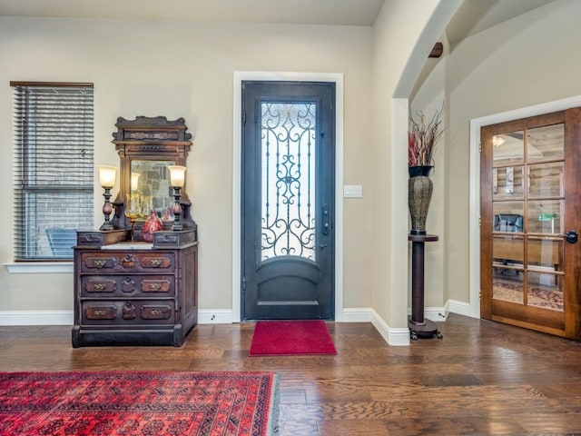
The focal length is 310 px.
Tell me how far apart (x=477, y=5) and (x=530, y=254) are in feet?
7.95

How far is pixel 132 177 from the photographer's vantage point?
3062mm

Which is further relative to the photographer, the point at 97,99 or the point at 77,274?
the point at 97,99

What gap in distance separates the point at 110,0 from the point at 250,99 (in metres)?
1.46

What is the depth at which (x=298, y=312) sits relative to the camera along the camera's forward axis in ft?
10.5

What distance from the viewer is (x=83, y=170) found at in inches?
123

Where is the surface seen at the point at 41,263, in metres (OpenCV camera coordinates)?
(-2.42, 0.44, 3.04)

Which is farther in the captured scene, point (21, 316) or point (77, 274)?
point (21, 316)

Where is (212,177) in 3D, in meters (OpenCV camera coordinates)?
(-0.78, -0.40, 3.14)

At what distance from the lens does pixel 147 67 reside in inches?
122

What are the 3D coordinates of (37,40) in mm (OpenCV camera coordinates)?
(-2466, -1731, 3059)

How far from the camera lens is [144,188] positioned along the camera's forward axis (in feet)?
10.1

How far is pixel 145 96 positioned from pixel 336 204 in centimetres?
218

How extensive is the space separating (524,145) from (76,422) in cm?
411

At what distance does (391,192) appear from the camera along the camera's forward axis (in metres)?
2.66

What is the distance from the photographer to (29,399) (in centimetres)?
186

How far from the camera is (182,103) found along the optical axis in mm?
3117

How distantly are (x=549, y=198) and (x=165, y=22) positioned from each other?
405 cm

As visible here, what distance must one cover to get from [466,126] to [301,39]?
197 centimetres

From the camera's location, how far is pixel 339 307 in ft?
10.4
